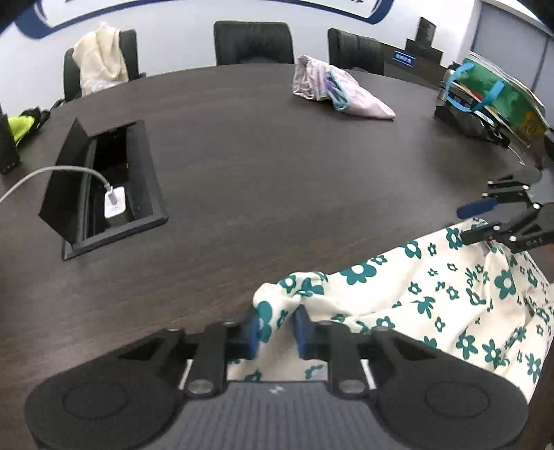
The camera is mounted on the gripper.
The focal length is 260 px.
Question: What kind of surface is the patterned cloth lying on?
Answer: A dark wooden table

Question: Could you estimate how far the folded pink garment at (332,90) is from the camera?
Answer: 0.46 m

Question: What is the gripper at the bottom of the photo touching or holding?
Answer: It appears to be holding a cream cloth with a green flower pattern.

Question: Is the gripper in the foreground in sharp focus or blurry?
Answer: The gripper in the foreground looks blurry.

